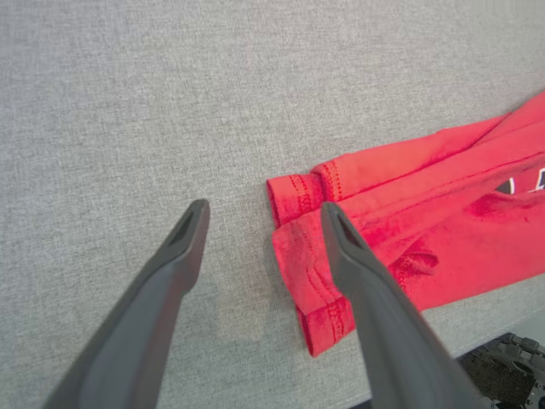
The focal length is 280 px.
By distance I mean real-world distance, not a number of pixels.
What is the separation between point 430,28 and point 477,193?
128mm

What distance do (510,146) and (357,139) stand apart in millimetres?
94

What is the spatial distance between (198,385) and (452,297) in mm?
151

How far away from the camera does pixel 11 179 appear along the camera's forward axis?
0.120m

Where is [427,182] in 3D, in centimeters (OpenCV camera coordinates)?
(8.4, -1.3, 15.7)

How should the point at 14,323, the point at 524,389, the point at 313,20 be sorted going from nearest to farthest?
the point at 14,323
the point at 313,20
the point at 524,389

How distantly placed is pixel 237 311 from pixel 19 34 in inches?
7.47

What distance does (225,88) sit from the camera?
6.12 inches

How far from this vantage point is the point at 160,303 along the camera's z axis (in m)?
0.067

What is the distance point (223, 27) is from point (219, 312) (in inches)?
6.47

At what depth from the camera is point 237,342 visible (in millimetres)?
143

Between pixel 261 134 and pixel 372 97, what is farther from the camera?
pixel 372 97

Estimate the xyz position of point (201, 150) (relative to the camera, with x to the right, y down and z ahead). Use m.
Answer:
(-0.039, -0.030, 0.147)

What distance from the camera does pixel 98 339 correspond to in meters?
0.056

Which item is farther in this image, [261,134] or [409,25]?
[409,25]

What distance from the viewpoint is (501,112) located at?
0.208 meters

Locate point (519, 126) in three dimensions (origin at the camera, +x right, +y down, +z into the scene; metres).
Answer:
(0.170, -0.053, 0.194)

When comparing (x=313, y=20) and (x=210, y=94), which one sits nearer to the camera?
(x=210, y=94)

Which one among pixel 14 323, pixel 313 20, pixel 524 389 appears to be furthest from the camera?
pixel 524 389

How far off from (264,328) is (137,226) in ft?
0.275

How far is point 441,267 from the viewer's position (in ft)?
0.552

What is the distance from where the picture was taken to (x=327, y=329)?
14.3cm

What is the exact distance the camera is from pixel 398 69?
0.189m
